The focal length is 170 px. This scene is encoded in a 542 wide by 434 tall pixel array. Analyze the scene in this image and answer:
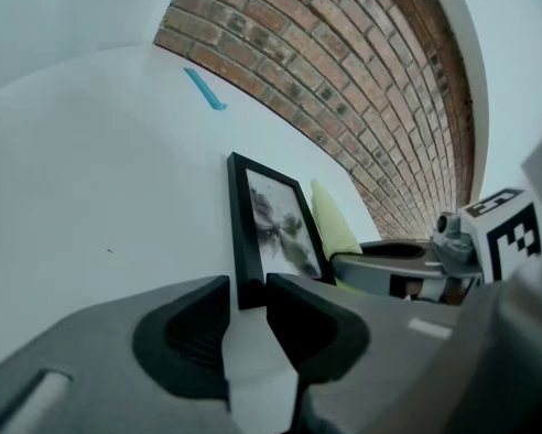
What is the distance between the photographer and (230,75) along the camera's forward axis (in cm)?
35.0

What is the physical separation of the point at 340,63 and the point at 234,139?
1.436 feet

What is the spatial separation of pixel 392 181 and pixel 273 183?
0.86 meters

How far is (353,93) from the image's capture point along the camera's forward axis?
424 millimetres

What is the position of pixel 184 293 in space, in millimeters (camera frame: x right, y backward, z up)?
(-39, -68, -37)

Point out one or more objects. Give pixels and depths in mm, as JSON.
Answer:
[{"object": "brick wall", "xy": [337, 62], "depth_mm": 347}]

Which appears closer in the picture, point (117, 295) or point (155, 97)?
point (117, 295)

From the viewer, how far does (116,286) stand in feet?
0.21

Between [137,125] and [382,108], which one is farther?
[382,108]

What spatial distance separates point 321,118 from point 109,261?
60.5 centimetres

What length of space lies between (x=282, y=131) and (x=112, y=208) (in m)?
0.39

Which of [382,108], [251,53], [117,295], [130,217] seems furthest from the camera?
[382,108]

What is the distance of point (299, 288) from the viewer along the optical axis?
77 mm

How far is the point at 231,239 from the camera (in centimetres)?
13.1

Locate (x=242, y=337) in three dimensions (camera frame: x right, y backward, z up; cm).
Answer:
(-1.6, -9.8, -8.0)

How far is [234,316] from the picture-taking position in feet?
0.33

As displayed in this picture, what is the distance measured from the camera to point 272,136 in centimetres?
32.0

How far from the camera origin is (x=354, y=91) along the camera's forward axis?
42.1 centimetres
